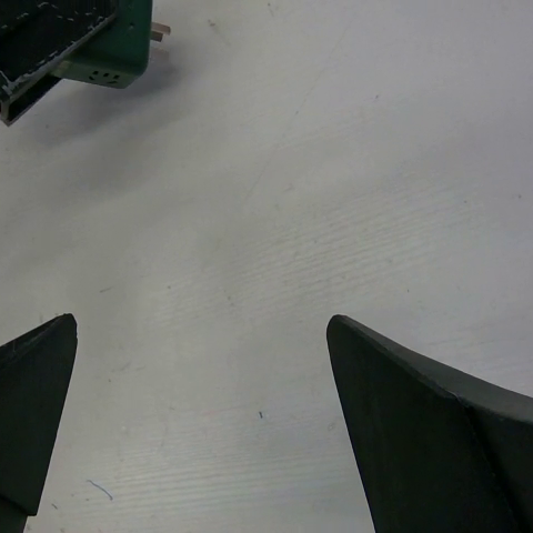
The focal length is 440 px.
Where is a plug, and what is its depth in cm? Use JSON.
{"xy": [119, 50], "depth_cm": 24.9}
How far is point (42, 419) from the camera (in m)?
0.119
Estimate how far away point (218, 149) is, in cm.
30.1
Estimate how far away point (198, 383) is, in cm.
29.4
